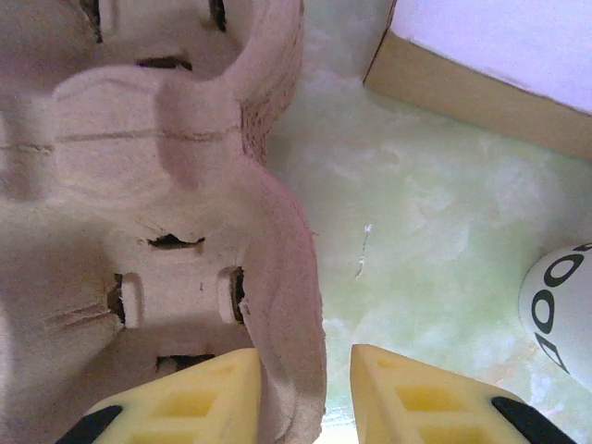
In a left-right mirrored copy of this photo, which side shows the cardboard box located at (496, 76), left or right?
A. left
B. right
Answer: A.
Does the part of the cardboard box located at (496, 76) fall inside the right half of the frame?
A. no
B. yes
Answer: B.
